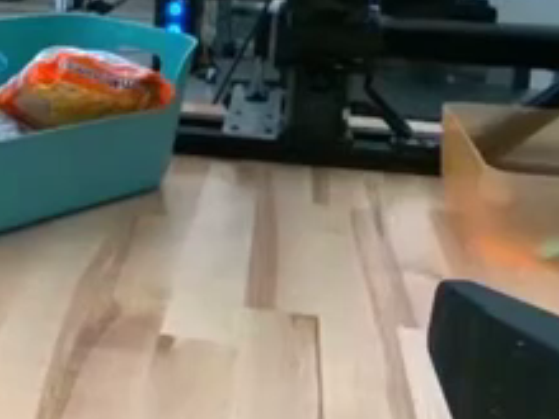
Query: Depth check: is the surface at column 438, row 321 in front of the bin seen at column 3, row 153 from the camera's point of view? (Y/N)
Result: Y.
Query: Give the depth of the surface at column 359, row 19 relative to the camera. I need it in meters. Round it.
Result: Roughly 0.71 m.
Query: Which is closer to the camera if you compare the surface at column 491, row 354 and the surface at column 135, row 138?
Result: The surface at column 491, row 354.
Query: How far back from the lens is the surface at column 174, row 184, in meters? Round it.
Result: Roughly 0.69 m.
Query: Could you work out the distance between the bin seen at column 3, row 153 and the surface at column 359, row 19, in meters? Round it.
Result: Roughly 0.33 m.
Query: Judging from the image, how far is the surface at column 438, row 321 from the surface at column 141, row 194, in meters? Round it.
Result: Roughly 0.55 m.
